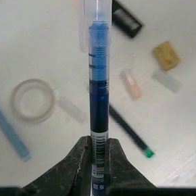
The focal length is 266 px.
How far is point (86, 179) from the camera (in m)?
0.100
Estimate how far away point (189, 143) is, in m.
0.336
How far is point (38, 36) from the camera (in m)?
0.335
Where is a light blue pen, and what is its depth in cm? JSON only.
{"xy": [3, 124], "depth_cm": 31.4}
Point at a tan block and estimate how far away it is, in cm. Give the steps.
Pixel: (167, 55)
Endpoints: (159, 45), (173, 67)
Apparent size = √((173 - 159)² + (67 - 45)²) = 26 px
Actual size ≈ 3.4 cm
Depth = focal length · actual size / apparent size = 266 · 3.4 / 26 = 34.8 cm
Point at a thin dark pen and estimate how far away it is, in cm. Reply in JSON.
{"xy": [128, 131], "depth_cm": 32.9}
